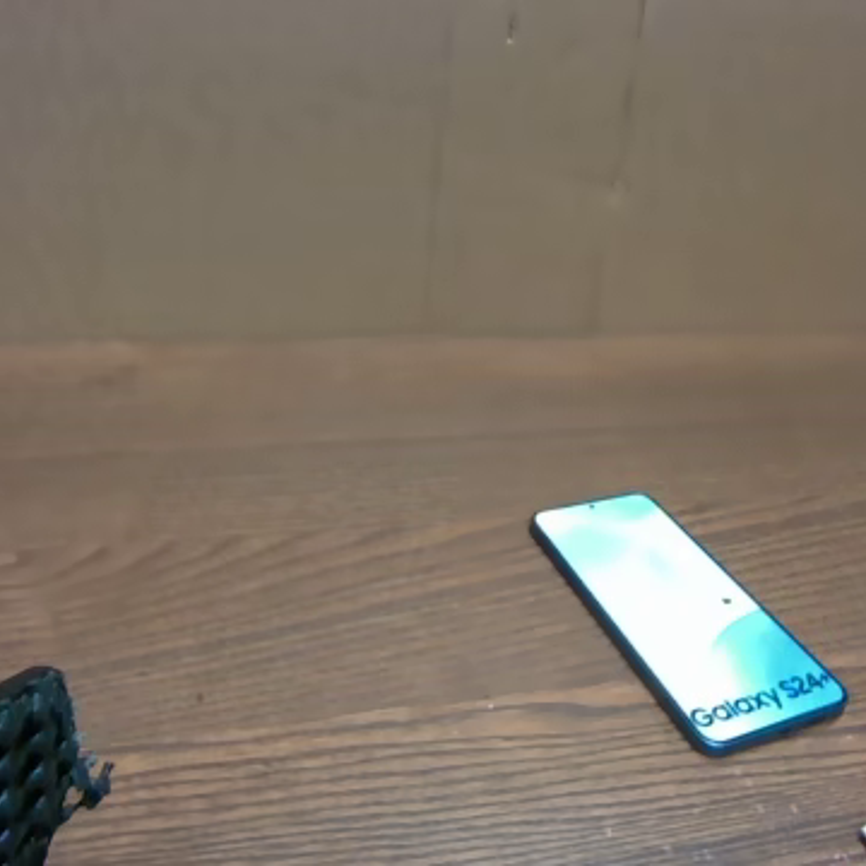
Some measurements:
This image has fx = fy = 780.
**Which way should the end effector shift to line up with the phone at (742, 686), left or right?**
Looks like right.

**How deep is the phone at (742, 686) relative to the fingertips, in the gripper's pointing direction? Give it in centimeters.**
Roughly 17.3 centimeters ahead of the tips.

